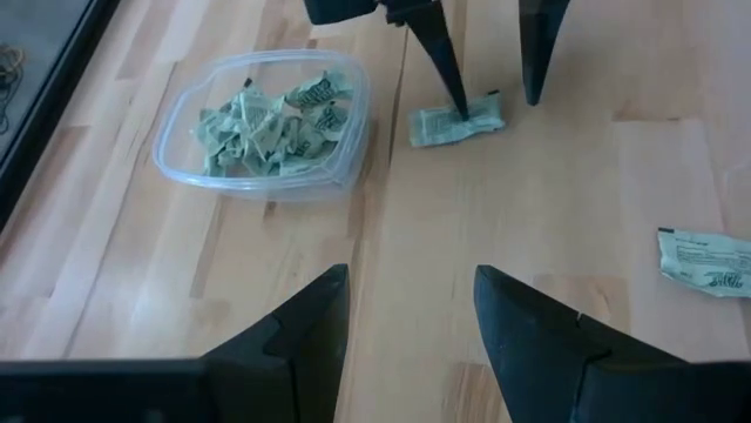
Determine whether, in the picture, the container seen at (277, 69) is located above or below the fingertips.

Above

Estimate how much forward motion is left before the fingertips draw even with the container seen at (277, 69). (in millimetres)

About 240mm

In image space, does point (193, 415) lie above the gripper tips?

No

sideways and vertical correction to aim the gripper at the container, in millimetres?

Left 95mm; up 61mm

